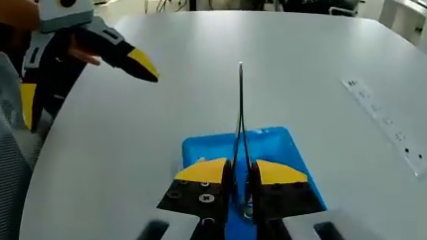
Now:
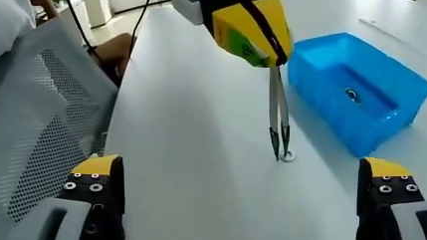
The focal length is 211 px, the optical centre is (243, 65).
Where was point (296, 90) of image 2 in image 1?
hidden
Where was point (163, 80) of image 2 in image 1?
[86, 126]
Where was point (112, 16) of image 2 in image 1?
out of view
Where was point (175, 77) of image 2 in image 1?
[96, 126]
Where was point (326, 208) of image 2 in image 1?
out of view
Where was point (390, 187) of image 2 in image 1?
on the gripper
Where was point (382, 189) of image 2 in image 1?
on the gripper
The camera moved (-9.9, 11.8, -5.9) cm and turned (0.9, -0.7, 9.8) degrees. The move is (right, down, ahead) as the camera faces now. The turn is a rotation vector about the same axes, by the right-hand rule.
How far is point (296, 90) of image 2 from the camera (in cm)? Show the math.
Match in image 1: hidden, so can't triangulate
Depth ≈ 27.1 cm
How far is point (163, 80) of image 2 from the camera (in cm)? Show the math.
Match in image 1: (86, 126)
Lens distortion: too large to triangulate
Depth ≈ 31.6 cm
